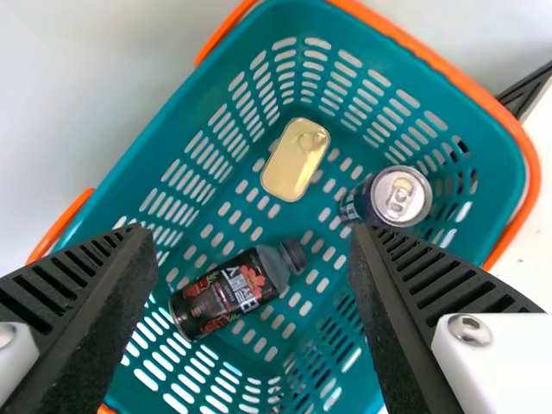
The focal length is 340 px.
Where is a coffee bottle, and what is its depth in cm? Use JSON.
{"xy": [227, 294], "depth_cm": 36.9}
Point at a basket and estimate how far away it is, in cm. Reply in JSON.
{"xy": [113, 185], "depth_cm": 24.6}
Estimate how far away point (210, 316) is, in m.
0.368
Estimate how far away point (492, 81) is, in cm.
43.4
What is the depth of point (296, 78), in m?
0.387
